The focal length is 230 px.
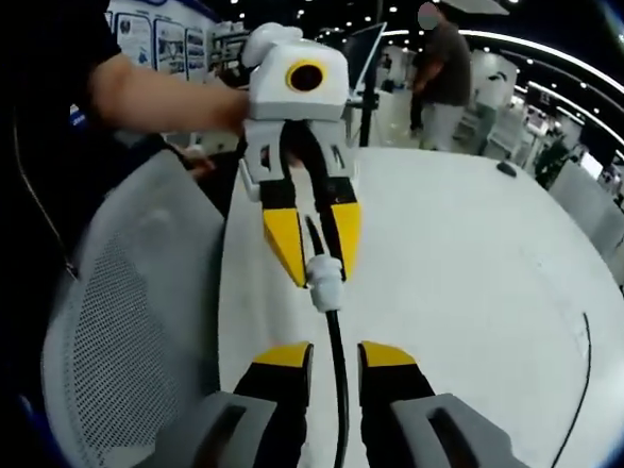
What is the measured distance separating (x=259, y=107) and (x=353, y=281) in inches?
9.10

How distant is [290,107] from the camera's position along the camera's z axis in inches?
5.93

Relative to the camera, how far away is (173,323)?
201mm

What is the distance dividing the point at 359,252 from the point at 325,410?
22.0 cm

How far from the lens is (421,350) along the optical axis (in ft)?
0.701

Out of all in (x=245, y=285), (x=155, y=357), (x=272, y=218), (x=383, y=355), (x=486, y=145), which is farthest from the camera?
(x=486, y=145)

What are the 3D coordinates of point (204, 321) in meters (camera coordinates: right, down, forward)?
(-0.136, 0.109, 0.244)

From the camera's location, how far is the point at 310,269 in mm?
125

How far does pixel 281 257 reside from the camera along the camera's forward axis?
0.430ft

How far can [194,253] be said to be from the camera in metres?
0.279

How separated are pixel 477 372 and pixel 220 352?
0.307 meters

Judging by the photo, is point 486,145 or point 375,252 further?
point 486,145

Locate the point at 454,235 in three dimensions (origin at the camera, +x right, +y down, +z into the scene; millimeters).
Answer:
(261, 3, 355)

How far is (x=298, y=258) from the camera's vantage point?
0.417 feet

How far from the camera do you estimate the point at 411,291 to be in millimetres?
275

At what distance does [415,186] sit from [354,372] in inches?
16.49

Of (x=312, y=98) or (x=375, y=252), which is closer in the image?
(x=312, y=98)

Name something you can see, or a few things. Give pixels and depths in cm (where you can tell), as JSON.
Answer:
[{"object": "cable", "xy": [337, 379]}, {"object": "gland", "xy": [324, 281], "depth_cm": 12.0}, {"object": "person", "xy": [444, 66]}]
